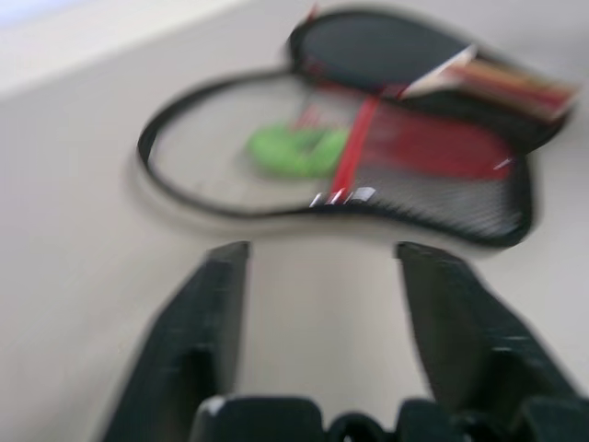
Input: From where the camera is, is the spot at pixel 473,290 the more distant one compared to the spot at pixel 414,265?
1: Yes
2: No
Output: 2: No
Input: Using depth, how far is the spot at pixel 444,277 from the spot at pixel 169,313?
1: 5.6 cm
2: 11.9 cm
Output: 1: 5.6 cm
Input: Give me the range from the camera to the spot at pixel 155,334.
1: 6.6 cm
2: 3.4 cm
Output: 1: 6.6 cm
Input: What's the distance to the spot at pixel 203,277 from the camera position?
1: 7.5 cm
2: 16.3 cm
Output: 1: 7.5 cm
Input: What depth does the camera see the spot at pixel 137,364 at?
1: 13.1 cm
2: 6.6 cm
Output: 2: 6.6 cm
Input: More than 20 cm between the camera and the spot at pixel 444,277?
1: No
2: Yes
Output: 1: No
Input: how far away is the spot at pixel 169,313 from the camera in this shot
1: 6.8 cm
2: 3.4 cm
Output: 1: 6.8 cm
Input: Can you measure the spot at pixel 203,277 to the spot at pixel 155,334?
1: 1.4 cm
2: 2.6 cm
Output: 1: 1.4 cm
